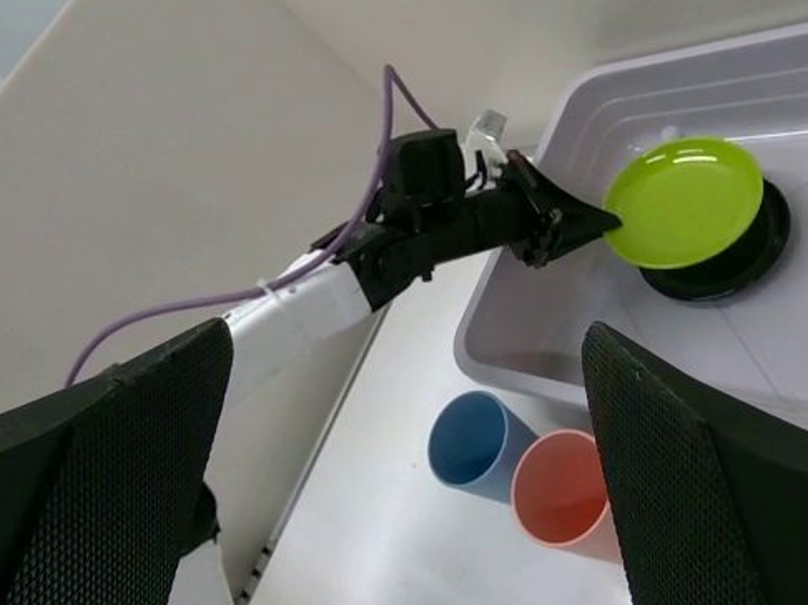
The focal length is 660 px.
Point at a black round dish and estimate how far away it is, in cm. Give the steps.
Location: (732, 271)
Endpoints: (668, 297), (789, 210)
Apparent span = √((789 − 668)² + (297 − 210)²) = 149 px
True span ≈ 13.4 cm
Depth = focal length × true span / apparent span = 660 × 13.4 / 149 = 59.4 cm
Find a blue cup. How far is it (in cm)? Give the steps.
Location: (479, 439)
Endpoints: (460, 489), (498, 399)
Apparent span = √((498 − 460)² + (489 − 399)²) = 98 px
True span ≈ 8.5 cm
Depth = focal length × true span / apparent span = 660 × 8.5 / 98 = 57.2 cm
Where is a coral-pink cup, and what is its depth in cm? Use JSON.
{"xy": [561, 506], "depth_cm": 52.9}
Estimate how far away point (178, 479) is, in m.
0.12
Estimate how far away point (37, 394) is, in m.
0.72
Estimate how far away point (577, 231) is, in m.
0.62
